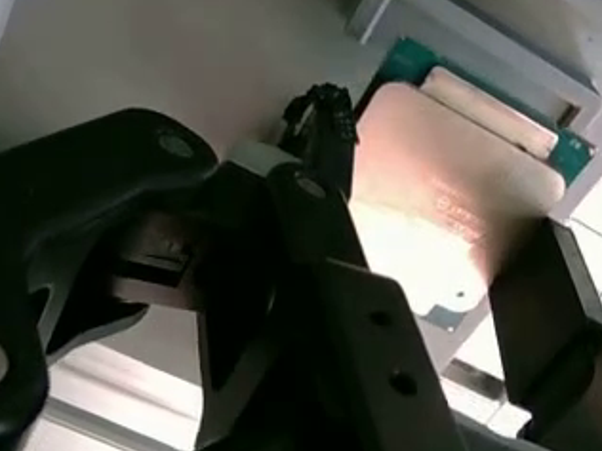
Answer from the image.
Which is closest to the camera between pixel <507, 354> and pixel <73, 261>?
pixel <73, 261>
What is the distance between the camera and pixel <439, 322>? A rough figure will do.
17 centimetres
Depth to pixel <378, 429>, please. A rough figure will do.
7 centimetres
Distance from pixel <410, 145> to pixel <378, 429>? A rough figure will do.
8 centimetres
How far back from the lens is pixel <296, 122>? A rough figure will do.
15 centimetres
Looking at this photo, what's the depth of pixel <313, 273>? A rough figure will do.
9 centimetres
